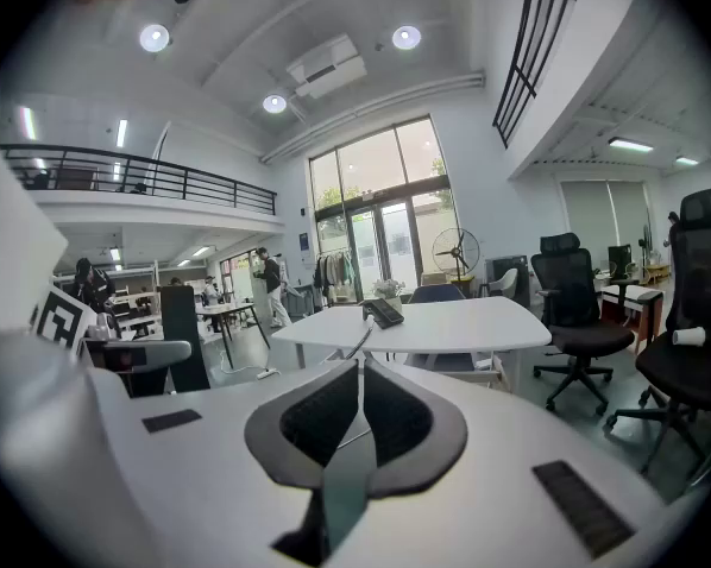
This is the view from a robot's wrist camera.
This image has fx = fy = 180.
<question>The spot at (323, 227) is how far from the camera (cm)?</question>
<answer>around 479.3cm</answer>
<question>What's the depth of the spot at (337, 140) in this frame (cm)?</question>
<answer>around 408.5cm</answer>
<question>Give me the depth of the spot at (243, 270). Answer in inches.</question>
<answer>around 242.5in</answer>
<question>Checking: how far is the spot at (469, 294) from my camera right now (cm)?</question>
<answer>around 297.7cm</answer>
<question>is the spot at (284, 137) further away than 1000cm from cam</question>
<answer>no</answer>
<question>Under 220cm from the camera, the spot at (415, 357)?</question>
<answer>yes</answer>
